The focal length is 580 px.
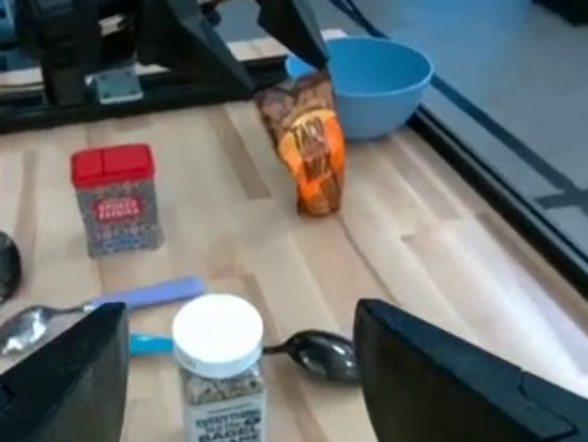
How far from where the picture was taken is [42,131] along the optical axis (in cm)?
64.3

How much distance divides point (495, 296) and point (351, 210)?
0.469 feet

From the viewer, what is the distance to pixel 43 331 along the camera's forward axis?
0.40 m

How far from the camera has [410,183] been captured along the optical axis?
1.911 ft

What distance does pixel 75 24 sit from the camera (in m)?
0.32

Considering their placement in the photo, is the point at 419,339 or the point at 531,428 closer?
the point at 531,428

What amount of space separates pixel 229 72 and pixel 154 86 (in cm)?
40.1

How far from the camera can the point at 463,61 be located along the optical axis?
2.98m

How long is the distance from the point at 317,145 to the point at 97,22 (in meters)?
0.24

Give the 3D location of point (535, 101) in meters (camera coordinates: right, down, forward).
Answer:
(1.005, -0.507, 2.666)

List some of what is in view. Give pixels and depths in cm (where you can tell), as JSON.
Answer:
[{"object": "blue bowl", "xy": [379, 81]}, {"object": "orange snack bag", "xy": [308, 144], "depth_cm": 50.7}]

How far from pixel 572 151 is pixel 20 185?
2227 millimetres

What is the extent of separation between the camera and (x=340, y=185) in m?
0.54

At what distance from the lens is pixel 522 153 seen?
233.2 centimetres

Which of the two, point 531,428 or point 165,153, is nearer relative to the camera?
point 531,428

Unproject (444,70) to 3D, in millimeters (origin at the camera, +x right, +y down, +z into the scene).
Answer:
(691, -709, 2908)

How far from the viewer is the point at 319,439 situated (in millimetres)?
360

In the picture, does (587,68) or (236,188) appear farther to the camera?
(587,68)
